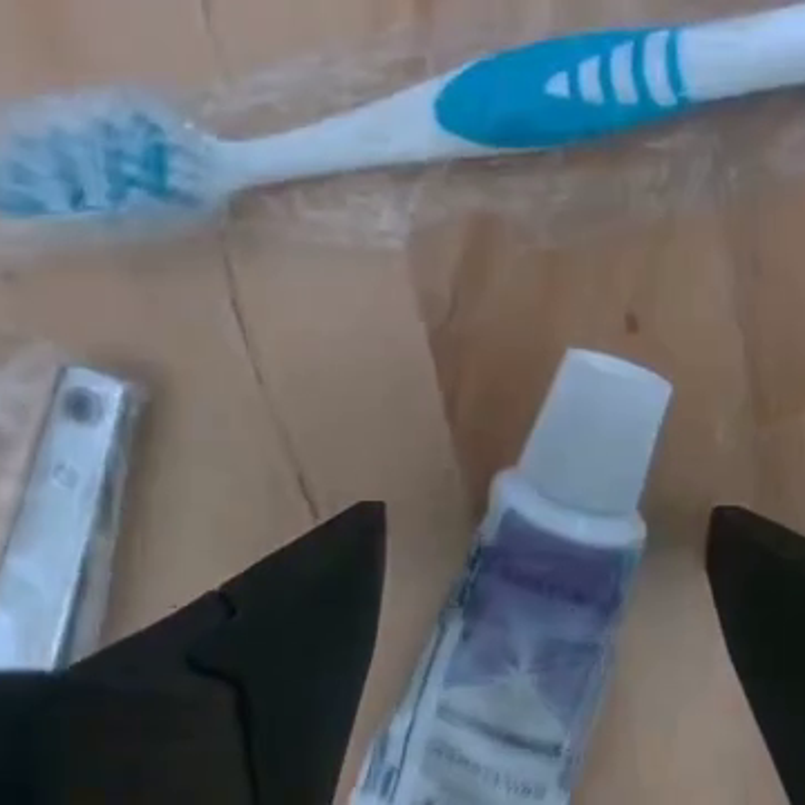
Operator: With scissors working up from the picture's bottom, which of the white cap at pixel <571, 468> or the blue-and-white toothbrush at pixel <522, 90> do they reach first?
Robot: the white cap
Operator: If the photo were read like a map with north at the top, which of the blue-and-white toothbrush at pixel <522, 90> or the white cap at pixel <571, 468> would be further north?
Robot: the blue-and-white toothbrush
